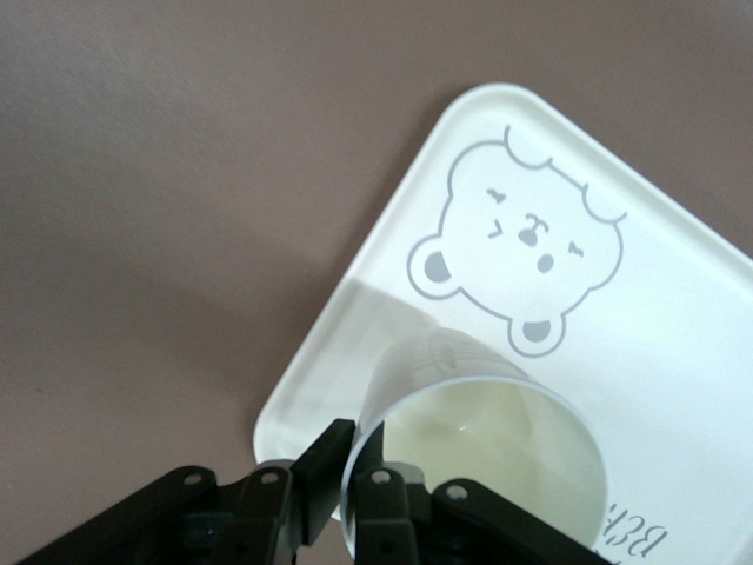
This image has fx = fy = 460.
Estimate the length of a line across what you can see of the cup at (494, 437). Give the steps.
Real size ~ 7.1 cm
Opposite edges: (355, 441), (594, 435)
Apparent size = sqrt((594 - 355)**2 + (441 - 435)**2) = 239 px
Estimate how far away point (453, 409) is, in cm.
21.4
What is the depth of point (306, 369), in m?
0.214
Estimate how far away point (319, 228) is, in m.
0.213
